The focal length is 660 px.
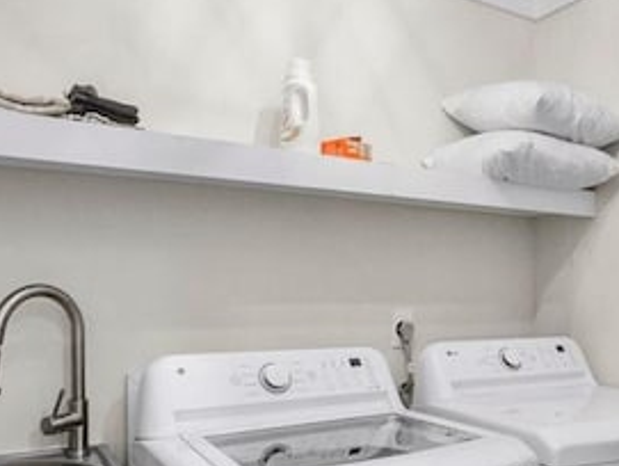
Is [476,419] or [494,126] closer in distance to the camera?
[476,419]

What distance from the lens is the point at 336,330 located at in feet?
7.01

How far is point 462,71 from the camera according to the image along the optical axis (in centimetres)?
248

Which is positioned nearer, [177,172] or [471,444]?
[471,444]

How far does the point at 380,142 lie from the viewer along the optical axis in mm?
2309

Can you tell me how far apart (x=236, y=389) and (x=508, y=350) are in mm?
897

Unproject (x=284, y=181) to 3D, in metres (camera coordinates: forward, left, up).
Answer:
(1.85, 0.05, 0.13)

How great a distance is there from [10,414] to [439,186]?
130 centimetres

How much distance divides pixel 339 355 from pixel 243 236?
1.49ft

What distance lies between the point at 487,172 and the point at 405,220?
36cm

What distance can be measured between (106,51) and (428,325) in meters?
1.27

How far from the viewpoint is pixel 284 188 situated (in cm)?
191

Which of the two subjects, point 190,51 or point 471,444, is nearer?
point 471,444

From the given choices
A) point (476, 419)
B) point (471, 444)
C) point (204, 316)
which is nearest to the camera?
point (471, 444)

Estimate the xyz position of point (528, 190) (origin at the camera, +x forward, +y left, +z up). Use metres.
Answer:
(2.12, -0.73, 0.14)

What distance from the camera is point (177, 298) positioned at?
1.95 metres

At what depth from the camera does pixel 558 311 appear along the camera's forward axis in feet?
7.87

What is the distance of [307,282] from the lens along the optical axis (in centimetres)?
212

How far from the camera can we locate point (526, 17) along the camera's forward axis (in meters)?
2.63

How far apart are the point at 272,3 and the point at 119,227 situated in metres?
0.84

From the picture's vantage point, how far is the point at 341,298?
2.16m

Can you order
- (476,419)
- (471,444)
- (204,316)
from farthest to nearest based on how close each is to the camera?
(204,316), (476,419), (471,444)

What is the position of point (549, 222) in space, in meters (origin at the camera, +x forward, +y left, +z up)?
(2.49, -0.94, 0.04)
